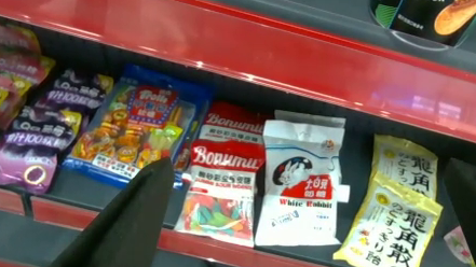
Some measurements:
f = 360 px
(1) To bring the white packet at (297, 223) into the middle of the view after focusing on the yellow packet at (391, 234), should I tell the operator to pan left or right?
A: left
B: right
Solution: A
(2) After rotating the image 180 degrees, is the yellow packet at (391, 234) on the left or right of the white packet at (297, 223)?
A: right
B: left
Solution: B
